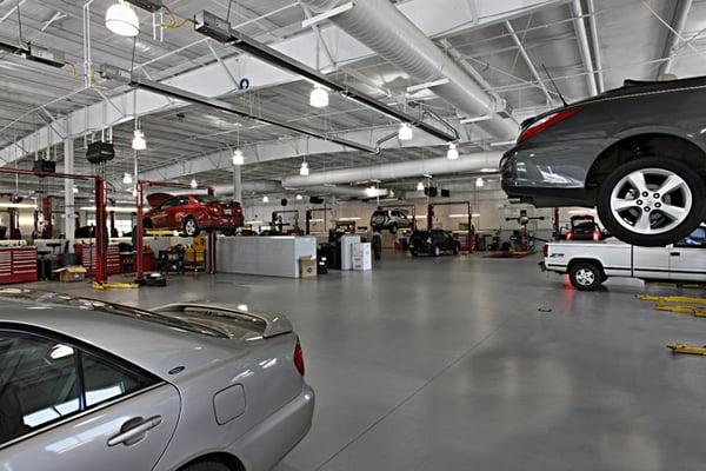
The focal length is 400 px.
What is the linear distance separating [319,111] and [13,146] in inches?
445

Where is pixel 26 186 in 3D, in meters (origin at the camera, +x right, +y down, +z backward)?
(-18.29, -2.74, -22.59)

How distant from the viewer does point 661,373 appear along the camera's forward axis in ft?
12.0

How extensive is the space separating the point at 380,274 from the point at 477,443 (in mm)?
9503

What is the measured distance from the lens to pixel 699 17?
629 centimetres

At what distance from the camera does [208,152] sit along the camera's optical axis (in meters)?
16.5

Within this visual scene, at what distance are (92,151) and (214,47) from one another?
164 inches

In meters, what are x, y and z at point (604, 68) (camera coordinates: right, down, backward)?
(4.94, -3.27, -7.93)

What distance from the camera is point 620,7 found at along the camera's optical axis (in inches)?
234

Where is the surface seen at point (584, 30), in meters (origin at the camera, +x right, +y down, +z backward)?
(3.60, -3.20, -6.28)

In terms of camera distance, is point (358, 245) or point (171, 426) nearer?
point (171, 426)

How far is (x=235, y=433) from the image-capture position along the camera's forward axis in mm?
1511

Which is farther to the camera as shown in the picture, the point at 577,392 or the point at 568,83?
the point at 568,83

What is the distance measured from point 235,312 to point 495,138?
9.82 m

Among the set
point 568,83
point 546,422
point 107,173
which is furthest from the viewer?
point 107,173

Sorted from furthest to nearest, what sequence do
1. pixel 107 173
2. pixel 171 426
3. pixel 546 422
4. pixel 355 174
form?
pixel 107 173 → pixel 355 174 → pixel 546 422 → pixel 171 426

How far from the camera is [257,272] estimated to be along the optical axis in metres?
13.1

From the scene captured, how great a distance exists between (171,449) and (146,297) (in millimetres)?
8030

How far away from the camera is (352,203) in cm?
3150

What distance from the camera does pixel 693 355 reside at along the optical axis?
419 centimetres

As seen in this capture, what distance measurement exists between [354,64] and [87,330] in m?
5.93

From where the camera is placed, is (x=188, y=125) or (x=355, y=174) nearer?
(x=188, y=125)

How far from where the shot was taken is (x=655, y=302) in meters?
7.04
